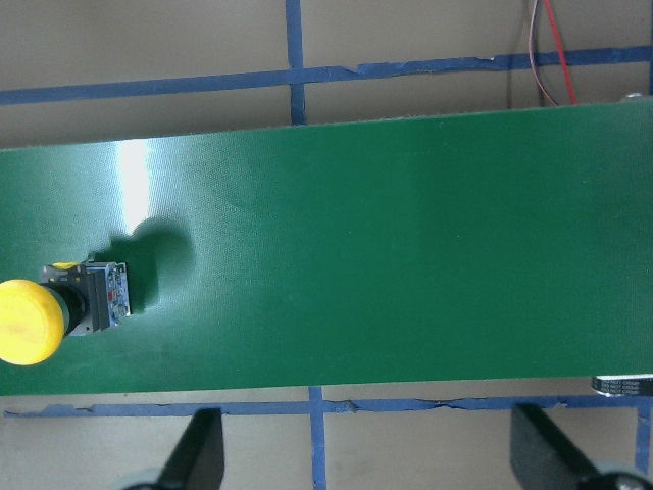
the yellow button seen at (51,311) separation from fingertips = 15.9 cm
